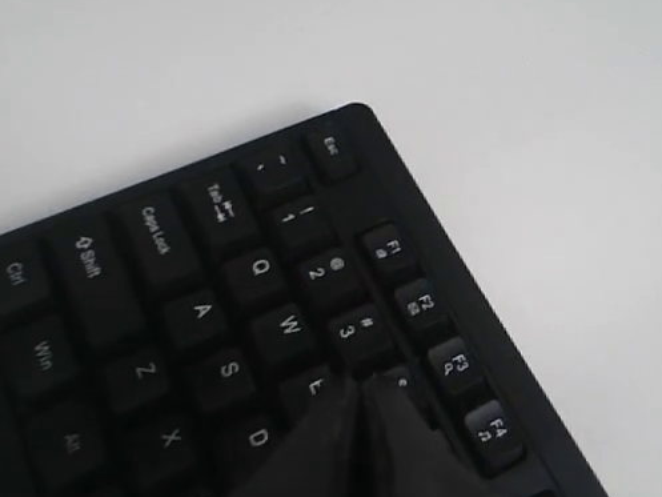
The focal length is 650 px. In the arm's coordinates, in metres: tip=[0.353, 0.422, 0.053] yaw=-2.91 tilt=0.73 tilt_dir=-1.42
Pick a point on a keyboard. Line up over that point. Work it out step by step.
Keyboard: at (133, 344)
Spot straight below the gripper: (331, 483)
Offset right in the image ≈ -0.054 m
Offset up in the image ≈ 0.032 m
Image right, in the arm's axes = (cos(yaw), sin(yaw)) = (cos(-2.91), sin(-2.91)) = (-0.973, -0.230)
Image up, in the arm's axes = (-sin(yaw), cos(yaw)) = (0.230, -0.973)
Move = offset right * image right + offset up * image up = -0.054 * (-0.973, -0.230) + 0.032 * (0.230, -0.973) = (0.060, -0.019) m
Target = tip + move = (0.353, 0.422) + (0.060, -0.019) = (0.413, 0.403) m
Length of the move = sqrt(0.060^2 + (-0.019)^2) = 0.063 m
Lined up already (within 0.02 m)? 0.063 >= 0.02, so no
